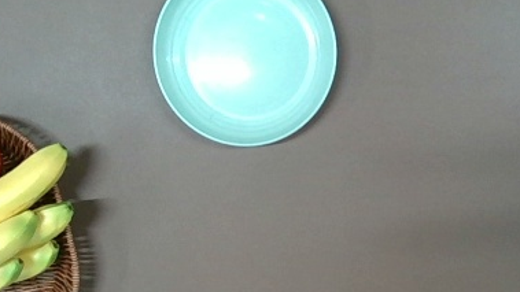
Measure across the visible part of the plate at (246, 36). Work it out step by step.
True size ≈ 19.8 cm
Edges: (154, 52), (336, 52)
Size in pixels = 336 - 154 = 182 px
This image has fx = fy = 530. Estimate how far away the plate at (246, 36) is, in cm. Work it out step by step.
Distance from the camera = focal length · true size / size in pixels = 530 · 19.8 / 182 = 57.7 cm
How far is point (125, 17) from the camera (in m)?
0.591
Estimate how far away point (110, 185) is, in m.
0.626
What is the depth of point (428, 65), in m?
0.596
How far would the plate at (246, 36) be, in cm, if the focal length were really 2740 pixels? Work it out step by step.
Distance from the camera = focal length · true size / size in pixels = 2740 · 19.8 / 182 = 298.1 cm
